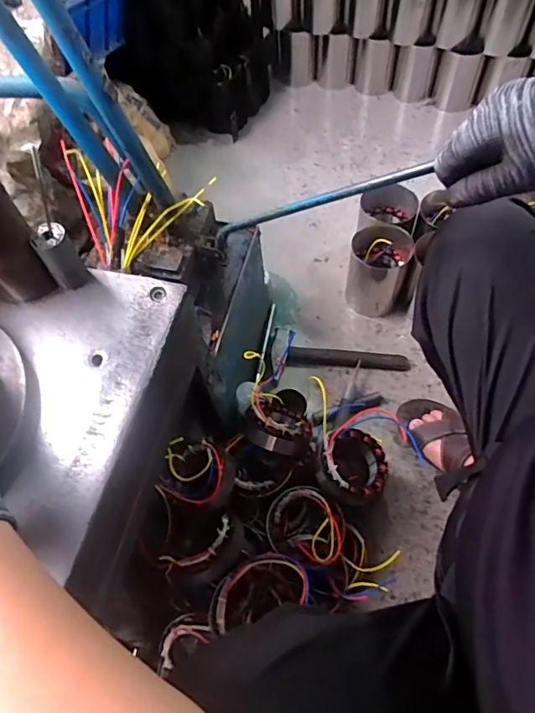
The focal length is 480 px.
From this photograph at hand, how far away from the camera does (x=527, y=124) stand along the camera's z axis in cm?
36.7

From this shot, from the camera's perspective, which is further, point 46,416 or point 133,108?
point 133,108

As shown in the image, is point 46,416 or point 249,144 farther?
point 249,144

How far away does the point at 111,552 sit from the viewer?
0.688 meters

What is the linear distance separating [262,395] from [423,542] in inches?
14.51

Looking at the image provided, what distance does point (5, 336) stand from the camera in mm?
524

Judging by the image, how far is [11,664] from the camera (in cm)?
25.9

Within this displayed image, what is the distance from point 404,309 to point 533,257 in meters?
0.534

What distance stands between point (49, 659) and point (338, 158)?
1.334 meters

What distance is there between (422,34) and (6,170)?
116.2 centimetres

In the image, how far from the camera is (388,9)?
126.9 cm

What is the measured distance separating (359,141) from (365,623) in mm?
1300

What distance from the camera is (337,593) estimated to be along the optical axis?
70.7 centimetres

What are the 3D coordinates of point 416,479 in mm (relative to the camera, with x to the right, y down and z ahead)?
(267, 221, 869)

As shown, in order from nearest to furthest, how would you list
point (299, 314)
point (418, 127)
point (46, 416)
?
point (46, 416) < point (299, 314) < point (418, 127)

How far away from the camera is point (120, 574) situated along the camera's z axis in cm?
68.7

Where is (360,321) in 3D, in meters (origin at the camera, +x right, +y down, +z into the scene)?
(0.203, -0.076, 1.052)

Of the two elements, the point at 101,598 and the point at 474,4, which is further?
the point at 474,4

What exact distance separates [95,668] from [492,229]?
0.527 meters

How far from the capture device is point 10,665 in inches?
10.16

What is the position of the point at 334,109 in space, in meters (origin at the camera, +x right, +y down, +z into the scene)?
(0.202, -0.750, 1.469)

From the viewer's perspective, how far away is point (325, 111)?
1457 mm

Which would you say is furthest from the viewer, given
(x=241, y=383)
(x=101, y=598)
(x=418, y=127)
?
(x=418, y=127)
